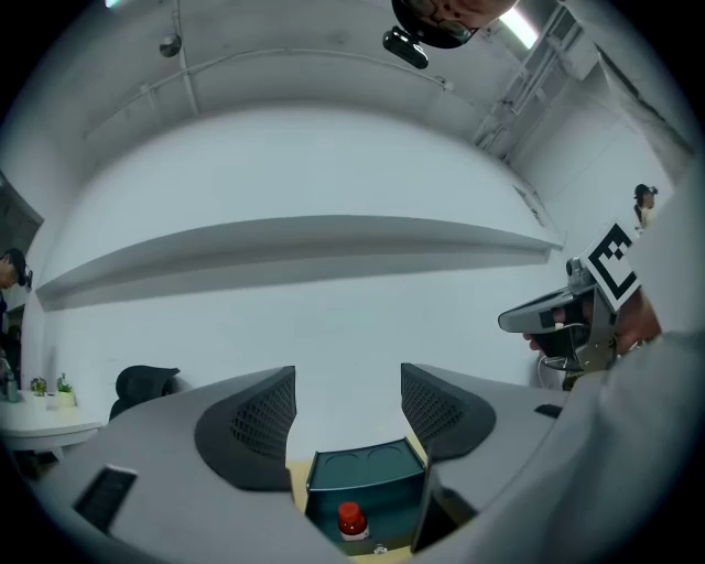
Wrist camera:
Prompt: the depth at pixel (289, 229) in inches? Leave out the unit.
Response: 21.2

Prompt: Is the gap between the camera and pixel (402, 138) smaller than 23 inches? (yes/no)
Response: no

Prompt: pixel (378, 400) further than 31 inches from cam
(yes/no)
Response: no

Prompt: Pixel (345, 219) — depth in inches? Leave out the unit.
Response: 21.6

